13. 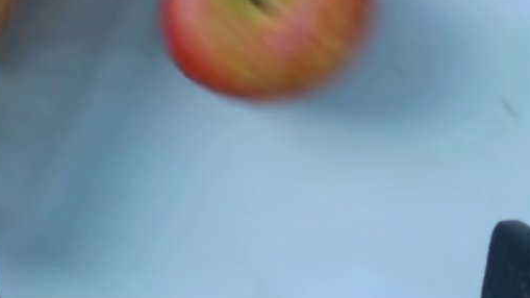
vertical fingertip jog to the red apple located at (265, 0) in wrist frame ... 1.3cm up.
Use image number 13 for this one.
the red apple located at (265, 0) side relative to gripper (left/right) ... Right.
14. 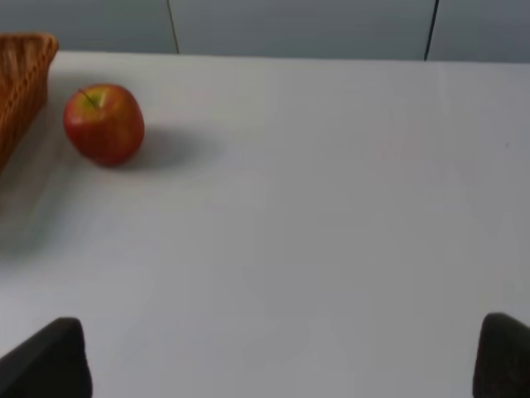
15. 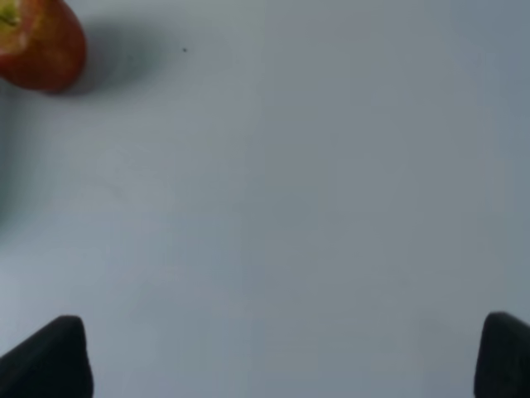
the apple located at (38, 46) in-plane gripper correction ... 16.5cm left and 3.2cm up.
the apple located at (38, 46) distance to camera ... 38.3cm.
